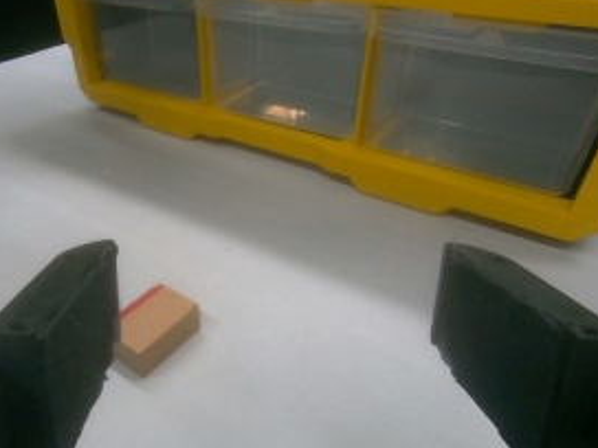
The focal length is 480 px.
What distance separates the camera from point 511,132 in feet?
0.88

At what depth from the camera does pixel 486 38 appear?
0.24 meters

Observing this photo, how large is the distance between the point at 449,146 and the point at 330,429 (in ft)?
0.58

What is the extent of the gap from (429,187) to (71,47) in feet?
1.02

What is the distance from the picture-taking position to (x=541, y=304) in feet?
0.26

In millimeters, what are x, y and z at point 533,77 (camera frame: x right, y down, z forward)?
(111, -70, 249)

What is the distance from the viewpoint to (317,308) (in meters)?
0.22

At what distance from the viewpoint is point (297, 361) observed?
197mm

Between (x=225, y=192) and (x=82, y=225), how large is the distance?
0.295 ft

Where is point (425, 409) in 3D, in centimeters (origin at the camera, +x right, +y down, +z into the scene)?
(4.6, 6.9, 18.4)

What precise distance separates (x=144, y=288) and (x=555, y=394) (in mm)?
187

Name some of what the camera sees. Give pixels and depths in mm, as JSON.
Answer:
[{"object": "block", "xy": [154, 328], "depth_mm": 184}]

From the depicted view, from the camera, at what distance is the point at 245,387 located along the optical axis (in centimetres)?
18.4

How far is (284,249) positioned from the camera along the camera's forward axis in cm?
25.9

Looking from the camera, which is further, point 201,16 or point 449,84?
point 201,16

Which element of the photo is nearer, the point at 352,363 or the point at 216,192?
the point at 352,363

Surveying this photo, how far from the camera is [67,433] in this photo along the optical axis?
6.6cm

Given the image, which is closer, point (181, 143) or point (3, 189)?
point (3, 189)
